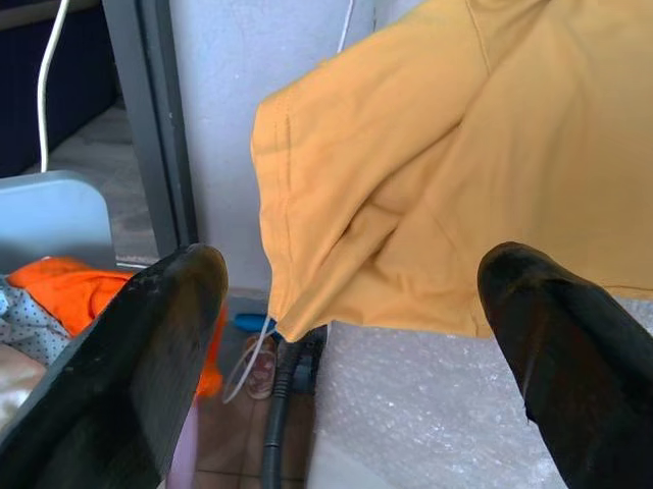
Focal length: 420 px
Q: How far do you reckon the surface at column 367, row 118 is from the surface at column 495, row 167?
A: That's roughly 6.4 cm.
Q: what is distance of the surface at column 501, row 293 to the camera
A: Estimated at 9.1 cm.
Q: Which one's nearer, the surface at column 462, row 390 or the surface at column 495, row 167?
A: The surface at column 495, row 167 is closer.
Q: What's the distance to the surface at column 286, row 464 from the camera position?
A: 82.8 cm, roughly.
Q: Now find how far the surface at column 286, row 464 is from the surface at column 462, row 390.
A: Estimated: 69.1 cm.
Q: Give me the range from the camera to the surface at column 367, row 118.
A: It's 19.7 cm away.
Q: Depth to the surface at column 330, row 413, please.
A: Somewhere near 35.5 cm.
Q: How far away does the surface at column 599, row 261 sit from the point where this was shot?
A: The depth is 19.6 cm.
